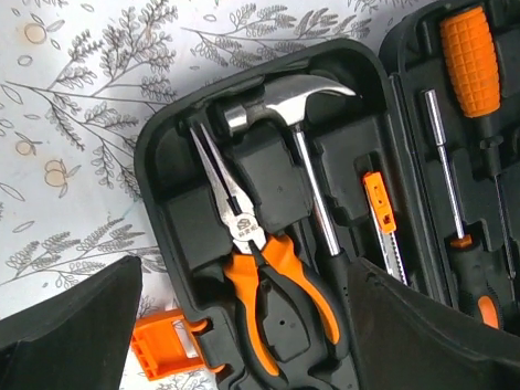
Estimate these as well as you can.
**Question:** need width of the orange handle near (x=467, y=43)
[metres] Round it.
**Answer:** 0.03 m

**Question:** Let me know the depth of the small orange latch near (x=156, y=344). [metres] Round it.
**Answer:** 0.25 m

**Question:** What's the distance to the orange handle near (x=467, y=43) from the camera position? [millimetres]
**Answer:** 244 mm

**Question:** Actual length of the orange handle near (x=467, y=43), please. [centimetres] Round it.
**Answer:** 6 cm

